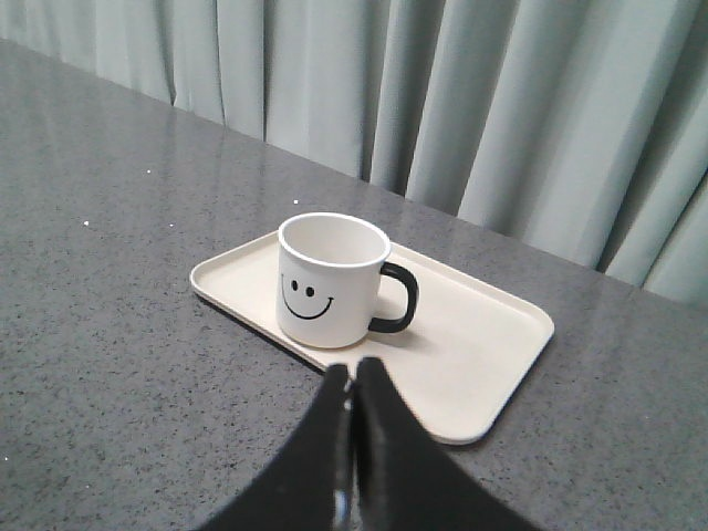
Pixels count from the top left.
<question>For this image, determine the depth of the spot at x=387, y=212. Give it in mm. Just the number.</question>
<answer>723</answer>
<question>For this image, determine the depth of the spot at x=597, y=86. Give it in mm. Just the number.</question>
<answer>602</answer>
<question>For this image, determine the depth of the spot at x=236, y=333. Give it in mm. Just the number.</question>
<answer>466</answer>
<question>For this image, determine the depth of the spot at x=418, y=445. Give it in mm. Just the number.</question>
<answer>79</answer>
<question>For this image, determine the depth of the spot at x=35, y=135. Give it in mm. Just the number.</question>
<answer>784</answer>
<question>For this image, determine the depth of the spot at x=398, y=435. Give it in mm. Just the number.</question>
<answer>82</answer>
